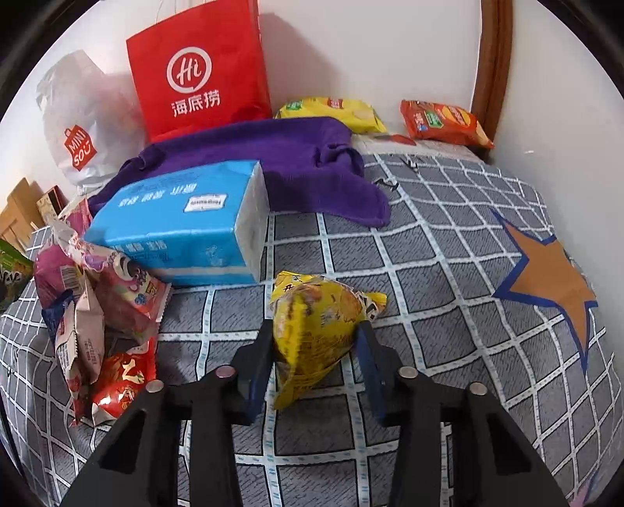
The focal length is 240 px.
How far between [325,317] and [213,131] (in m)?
0.376

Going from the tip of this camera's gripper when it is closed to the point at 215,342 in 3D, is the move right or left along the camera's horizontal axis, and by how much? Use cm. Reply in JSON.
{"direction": "left", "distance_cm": 6.4}

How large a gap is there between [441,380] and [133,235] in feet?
0.671

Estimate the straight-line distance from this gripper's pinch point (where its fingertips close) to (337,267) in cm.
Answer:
5.4

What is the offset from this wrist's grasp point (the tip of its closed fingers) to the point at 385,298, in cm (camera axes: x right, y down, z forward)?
(4.1, -1.6, 1.4)

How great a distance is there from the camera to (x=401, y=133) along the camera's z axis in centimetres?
37.8

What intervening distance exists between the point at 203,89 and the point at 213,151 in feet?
0.370

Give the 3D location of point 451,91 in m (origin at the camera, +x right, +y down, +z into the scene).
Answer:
(0.296, -0.383, 0.363)

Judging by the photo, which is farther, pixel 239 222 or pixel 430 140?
pixel 430 140

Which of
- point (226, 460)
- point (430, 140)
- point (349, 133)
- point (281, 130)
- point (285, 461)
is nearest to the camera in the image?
point (226, 460)

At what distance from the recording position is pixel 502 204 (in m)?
0.224

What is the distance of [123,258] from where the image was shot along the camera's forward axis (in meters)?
0.122

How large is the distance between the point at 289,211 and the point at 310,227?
0.030 meters

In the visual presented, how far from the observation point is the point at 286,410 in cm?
10.5

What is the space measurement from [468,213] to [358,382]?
0.643 ft

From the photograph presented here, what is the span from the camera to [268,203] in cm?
20.2

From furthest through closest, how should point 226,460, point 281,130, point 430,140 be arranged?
point 430,140
point 281,130
point 226,460

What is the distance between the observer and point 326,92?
1.268ft

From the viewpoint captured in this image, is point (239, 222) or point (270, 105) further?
point (270, 105)

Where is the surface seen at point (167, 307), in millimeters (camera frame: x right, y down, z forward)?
(-108, 30, 148)

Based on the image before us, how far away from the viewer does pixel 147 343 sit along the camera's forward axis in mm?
118

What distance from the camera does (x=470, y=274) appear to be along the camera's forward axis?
15.7cm

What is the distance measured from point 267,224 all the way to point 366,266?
0.091 metres

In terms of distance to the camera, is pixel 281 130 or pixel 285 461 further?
pixel 281 130

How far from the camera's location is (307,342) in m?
0.092

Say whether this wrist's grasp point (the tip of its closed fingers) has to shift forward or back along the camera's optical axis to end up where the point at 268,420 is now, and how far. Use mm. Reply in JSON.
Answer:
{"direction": "back", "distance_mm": 29}

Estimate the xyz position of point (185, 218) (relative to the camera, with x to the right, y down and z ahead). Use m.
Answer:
(-0.077, -0.028, 0.125)
